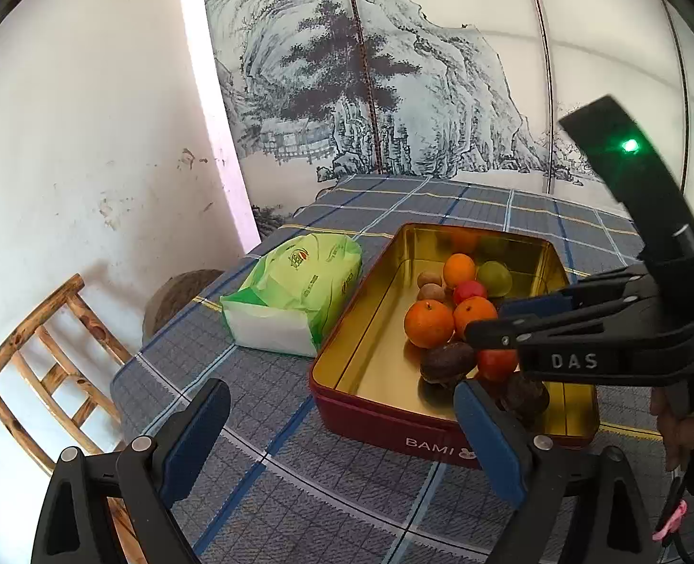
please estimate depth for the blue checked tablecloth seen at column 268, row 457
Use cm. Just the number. 17
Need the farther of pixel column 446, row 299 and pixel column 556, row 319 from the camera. pixel column 446, row 299
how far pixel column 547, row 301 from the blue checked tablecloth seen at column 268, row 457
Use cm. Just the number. 21
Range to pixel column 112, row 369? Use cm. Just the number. 60
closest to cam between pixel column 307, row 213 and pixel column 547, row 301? pixel column 547, row 301
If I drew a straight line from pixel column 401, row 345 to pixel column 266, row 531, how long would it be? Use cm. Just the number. 18
